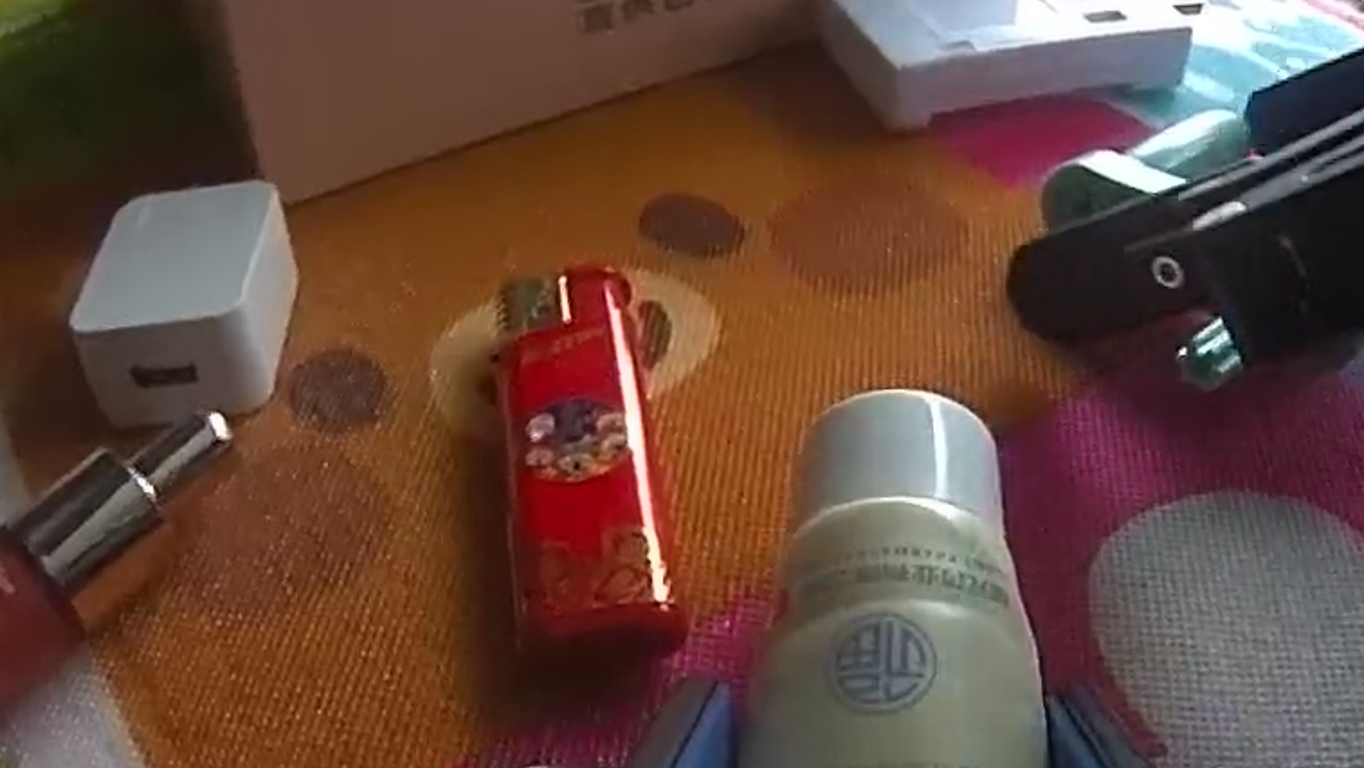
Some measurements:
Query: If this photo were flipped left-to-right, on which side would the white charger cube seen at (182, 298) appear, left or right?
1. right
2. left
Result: 1. right
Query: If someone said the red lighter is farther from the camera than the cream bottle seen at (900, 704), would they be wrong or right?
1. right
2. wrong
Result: 1. right
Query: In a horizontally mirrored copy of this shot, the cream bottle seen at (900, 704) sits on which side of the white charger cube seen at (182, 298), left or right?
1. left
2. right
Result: 1. left
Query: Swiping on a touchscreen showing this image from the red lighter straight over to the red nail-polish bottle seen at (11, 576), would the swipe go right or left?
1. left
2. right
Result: 1. left
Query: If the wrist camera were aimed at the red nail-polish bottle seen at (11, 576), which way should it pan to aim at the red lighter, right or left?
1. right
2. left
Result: 1. right
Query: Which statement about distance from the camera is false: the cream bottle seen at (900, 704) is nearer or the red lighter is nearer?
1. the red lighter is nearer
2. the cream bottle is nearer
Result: 1. the red lighter is nearer
